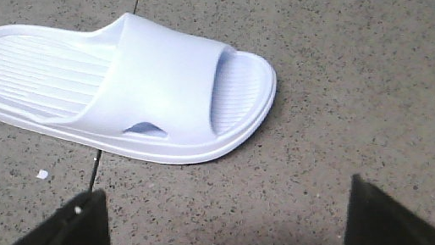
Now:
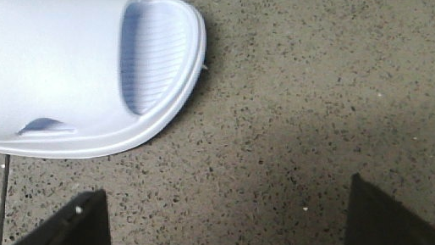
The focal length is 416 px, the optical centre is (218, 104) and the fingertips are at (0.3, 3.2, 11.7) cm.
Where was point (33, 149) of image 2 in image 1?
[126, 148]
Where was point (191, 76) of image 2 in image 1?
[262, 113]
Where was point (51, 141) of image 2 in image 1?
[144, 143]
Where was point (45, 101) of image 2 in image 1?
[152, 109]
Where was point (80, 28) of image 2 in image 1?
[187, 61]
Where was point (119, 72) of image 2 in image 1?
[210, 98]
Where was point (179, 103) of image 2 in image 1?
[249, 133]
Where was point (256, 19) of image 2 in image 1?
[310, 82]
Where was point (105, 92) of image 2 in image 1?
[199, 111]
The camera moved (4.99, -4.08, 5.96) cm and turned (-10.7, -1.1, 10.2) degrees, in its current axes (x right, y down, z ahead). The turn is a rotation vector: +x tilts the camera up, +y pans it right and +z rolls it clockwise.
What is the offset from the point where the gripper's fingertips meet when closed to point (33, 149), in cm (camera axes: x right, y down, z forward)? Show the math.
In image 1: (126, 148)
Lens distortion: small
Corrected for the turn = (126, 148) rotated by (10.7, 1.1, -10.2) degrees = (137, 85)
Disparity in x = 137 - 33 = 104 px
Pixels from centre = 137 - 218 = -81 px
Depth = (focal length × move right - pixels from centre × move ahead) / disparity = (416 × 4.99 - (-81) × 5.96) / 104 = (2075.84 - (-482.76)) / 104 = 2558.6 / 104 = 24.6 cm
Right of the camera ≈ -10.8 cm
Down from the camera ≈ 2.6 cm
Offset = (right, down, depth) - fingertips = (-10.8, 2.6, 24.6) - (0.3, 3.2, 11.7) = (-11.1, -0.6, 12.9) cm
Between the fingers? no
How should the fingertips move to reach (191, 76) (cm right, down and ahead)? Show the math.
In image 1: (262, 113)
Lens distortion: small
Corrected for the turn = (262, 113) rotated by (10.7, 1.1, -10.2) degrees = (265, 26)
Disparity in x = 265 - 191 = 74 px
Pixels from centre = 265 - 218 = 47 px
Depth = (focal length × move right - pixels from centre × move ahead) / disparity = (416 × 4.99 - 47 × 5.96) / 74 = (2075.84 - 280.12) / 74 = 1795.72 / 74 = 24.3 cm
Right of the camera = (x - centre x) × depth / focal length = (191 - 218) × 24.3 / 416 = -1.6 cm
Down from the camera = (y - centre y) × depth / focal length = (76 - 104) × 24.3 / 416 = -1.6 cm
Offset = (right, down, depth) - fingertips = (-1.6, -1.6, 24.3) - (0.3, 3.2, 11.7) = (-1.9, -4.8, 12.6) cm
Between the fingers? no
